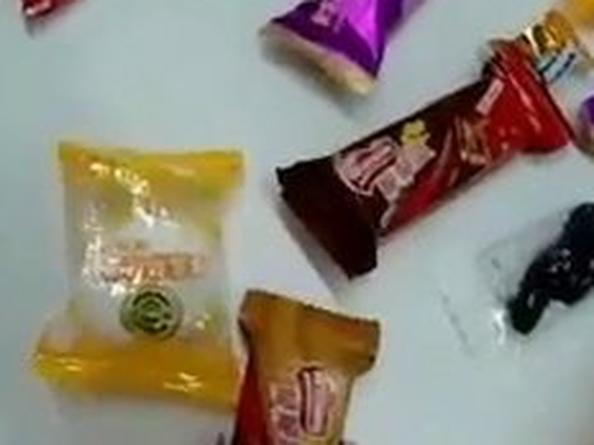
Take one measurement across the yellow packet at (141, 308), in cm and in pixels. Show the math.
Physical span ≈ 6.7 cm
Edges: (132, 395), (160, 151)
Apparent span = sqrt((160 - 132)^2 + (395 - 151)^2) = 246 px
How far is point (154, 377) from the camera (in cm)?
13.2
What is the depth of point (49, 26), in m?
0.176
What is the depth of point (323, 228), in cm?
14.5
